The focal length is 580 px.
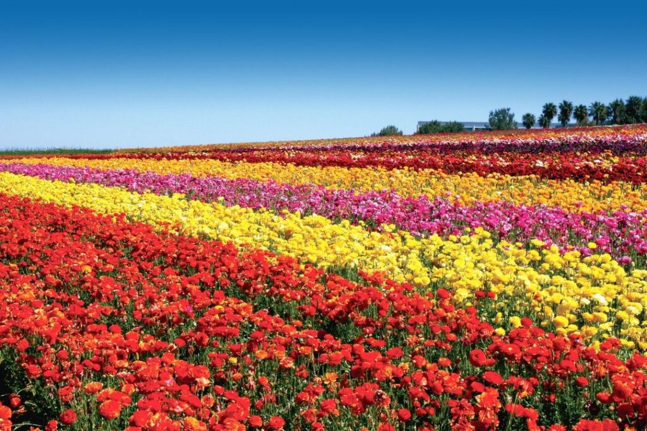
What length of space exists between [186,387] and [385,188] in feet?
27.0

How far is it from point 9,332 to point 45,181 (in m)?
11.5

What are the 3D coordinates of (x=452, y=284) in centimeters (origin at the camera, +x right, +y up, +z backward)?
(115, -62, -519)

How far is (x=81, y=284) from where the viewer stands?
5480mm

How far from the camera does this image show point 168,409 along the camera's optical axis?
118 inches

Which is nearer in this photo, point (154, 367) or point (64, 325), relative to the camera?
point (154, 367)

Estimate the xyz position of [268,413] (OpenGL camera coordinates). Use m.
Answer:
(-0.35, -1.27, -3.70)

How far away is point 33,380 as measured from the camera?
4117 millimetres

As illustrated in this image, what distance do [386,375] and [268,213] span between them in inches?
230

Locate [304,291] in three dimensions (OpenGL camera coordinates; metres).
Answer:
(-0.17, -0.67, -5.10)

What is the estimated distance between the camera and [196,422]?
9.40 ft

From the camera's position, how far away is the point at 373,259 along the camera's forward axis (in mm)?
6211

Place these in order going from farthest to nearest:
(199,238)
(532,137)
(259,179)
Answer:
(532,137) → (259,179) → (199,238)

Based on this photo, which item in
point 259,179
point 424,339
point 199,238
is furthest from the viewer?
point 259,179

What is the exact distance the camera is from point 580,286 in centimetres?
574

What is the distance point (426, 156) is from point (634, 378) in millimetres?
16998

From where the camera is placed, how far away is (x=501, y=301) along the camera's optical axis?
16.9 feet

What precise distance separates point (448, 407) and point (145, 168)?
15699 millimetres

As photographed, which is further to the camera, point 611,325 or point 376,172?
point 376,172

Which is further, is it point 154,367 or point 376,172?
point 376,172

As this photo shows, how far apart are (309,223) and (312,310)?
416cm

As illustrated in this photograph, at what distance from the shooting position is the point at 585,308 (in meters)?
4.96

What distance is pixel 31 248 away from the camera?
7.35 metres
